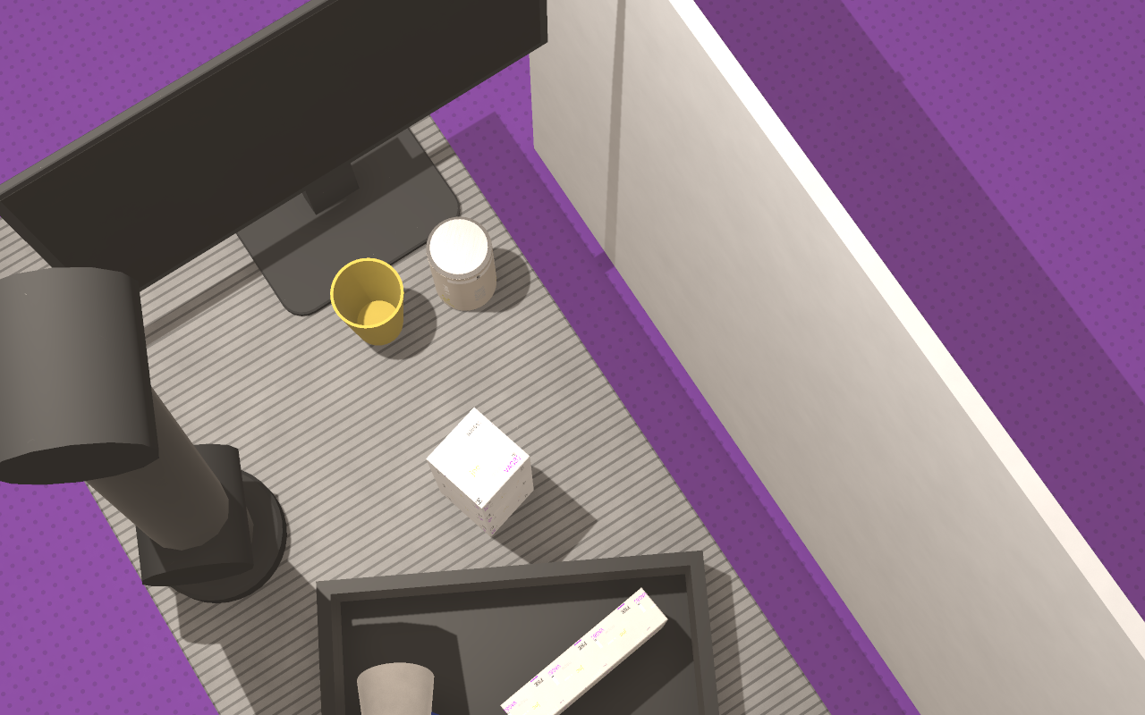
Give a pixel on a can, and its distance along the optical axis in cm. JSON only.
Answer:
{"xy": [462, 263], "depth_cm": 162.1}

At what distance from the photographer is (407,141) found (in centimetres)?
177.3

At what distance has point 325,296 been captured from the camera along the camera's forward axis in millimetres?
1729

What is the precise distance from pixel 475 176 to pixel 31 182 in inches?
50.40

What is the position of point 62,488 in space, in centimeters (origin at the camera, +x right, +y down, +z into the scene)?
(-76.2, 19.6, 242.8)

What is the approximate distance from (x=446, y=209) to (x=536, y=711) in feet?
1.80

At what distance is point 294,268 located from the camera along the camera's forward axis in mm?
1736

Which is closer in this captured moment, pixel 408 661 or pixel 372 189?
pixel 408 661

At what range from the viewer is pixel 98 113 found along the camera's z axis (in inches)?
101.49

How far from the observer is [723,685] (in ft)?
5.38

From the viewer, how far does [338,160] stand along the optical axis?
1637mm

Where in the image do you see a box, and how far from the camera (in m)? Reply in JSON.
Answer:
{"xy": [589, 659], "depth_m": 1.550}

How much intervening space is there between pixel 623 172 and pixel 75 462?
1.21 meters

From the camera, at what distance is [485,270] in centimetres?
163.5

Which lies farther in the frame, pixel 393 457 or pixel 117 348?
pixel 393 457

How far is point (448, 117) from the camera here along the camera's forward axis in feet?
8.46

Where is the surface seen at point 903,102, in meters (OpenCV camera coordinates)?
(0.528, -0.407, 2.588)

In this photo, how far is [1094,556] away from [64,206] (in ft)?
3.10

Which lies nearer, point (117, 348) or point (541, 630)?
point (117, 348)
